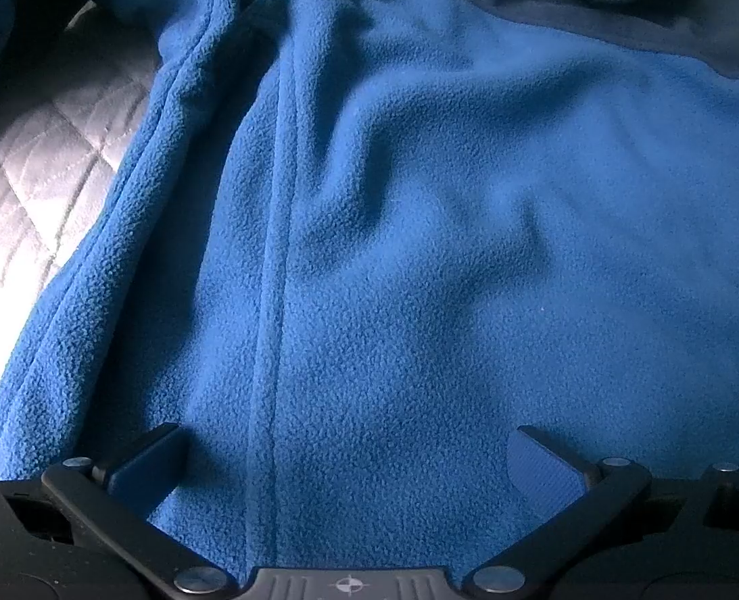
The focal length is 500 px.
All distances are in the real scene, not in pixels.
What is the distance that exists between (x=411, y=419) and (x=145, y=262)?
0.103 m

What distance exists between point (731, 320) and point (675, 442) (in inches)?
2.34

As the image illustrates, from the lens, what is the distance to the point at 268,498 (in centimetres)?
12.4

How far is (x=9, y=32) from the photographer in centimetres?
19.9

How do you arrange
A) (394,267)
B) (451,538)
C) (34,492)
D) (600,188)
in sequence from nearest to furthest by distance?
(34,492), (451,538), (394,267), (600,188)

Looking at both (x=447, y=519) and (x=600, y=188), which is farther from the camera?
(x=600, y=188)

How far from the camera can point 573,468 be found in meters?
0.098

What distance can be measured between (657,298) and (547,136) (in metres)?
0.088

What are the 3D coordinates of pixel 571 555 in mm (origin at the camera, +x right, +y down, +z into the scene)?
(30, 38, 64)

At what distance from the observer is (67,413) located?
0.383 feet

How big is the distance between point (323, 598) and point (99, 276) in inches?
4.66

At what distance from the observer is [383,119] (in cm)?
19.0

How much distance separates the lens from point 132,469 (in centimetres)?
9.7

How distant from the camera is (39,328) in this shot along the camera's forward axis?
0.413 ft

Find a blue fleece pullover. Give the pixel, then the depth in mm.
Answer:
(452, 217), 171 mm

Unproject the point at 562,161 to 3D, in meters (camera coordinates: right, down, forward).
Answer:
(0.082, -0.059, 0.199)

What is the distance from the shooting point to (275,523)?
12.2 cm

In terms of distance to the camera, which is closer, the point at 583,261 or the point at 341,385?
the point at 341,385
